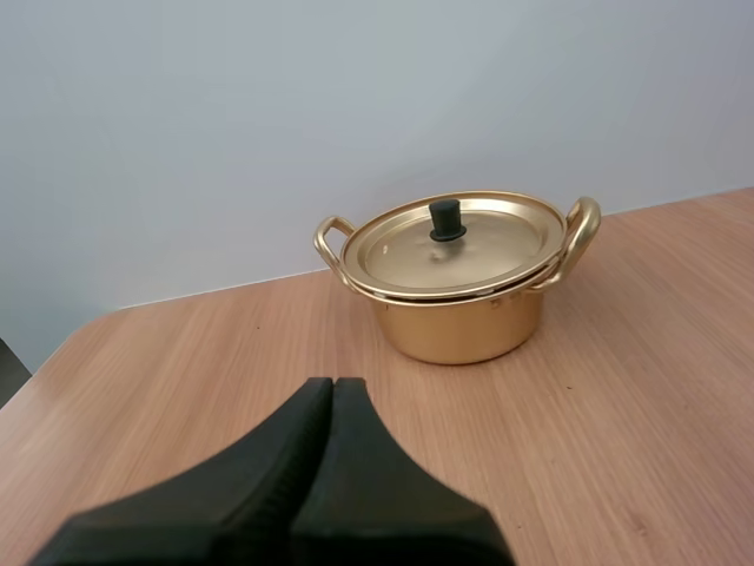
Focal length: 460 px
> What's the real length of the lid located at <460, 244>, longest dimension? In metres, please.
It's 0.157 m long.
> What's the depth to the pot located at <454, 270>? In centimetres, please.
Looks like 30.2 cm.
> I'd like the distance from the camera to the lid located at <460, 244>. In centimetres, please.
It's 32.5 cm away.
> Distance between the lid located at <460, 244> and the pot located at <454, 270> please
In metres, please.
Roughly 0.031 m.
